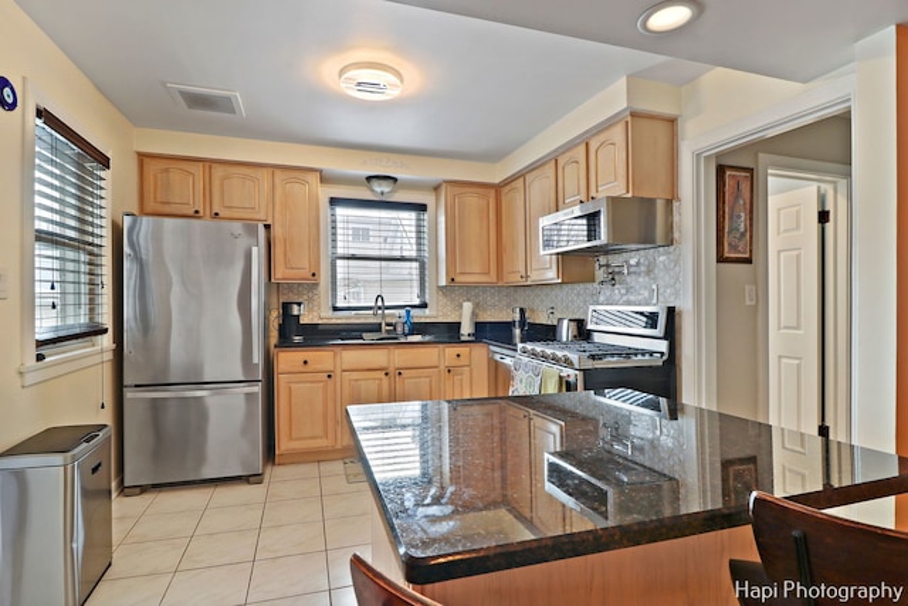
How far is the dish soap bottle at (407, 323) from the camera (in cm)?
431.2
